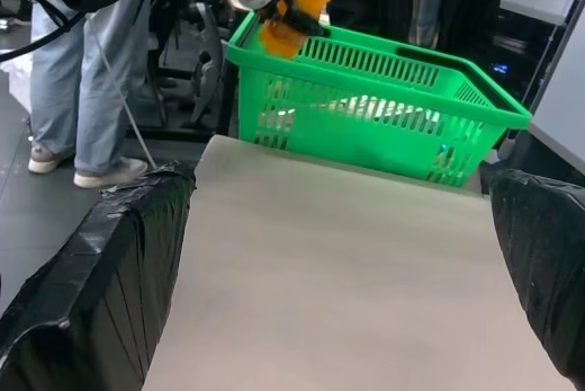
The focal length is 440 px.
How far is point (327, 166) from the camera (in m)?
0.596
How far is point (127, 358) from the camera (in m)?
0.066
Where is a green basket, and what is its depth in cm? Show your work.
Location: (361, 99)
Edge pixels: (240, 73), (503, 131)
Span in the image = sqrt((503 - 240)^2 + (131 - 73)^2) = 269 px
True span ≈ 35.7 cm
Depth = focal length * true span / span in the image = 440 * 35.7 / 269 = 58.4 cm
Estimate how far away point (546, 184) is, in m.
0.082
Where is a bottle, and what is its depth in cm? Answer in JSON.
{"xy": [281, 40], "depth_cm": 55.9}
